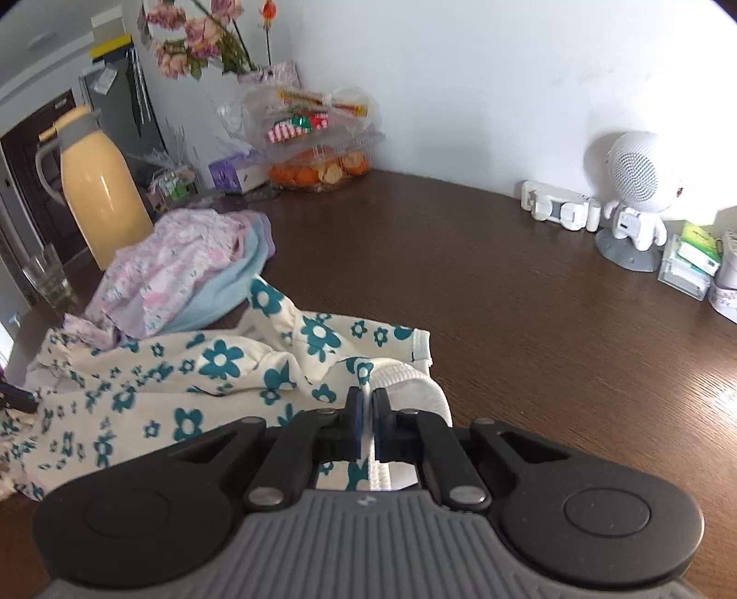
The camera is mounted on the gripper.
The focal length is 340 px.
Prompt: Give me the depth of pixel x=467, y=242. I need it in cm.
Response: 34.2 cm, roughly.

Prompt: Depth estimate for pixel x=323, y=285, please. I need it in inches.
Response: About 12.9 in from the camera.

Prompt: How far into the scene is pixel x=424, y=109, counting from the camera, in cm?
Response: 44.5 cm, roughly.

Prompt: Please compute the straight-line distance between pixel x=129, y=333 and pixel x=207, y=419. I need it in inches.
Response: Best guess: 7.3 in.

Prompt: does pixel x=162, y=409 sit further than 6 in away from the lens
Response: Yes

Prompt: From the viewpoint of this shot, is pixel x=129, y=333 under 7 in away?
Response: No

